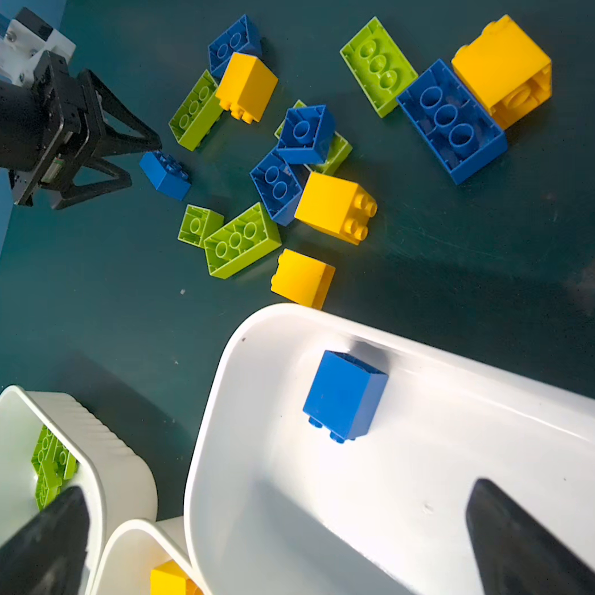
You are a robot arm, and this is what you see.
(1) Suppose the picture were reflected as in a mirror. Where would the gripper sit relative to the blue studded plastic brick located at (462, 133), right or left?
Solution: right
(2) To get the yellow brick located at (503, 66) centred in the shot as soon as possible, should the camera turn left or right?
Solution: right
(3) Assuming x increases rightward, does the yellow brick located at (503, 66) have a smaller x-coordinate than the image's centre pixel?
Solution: no
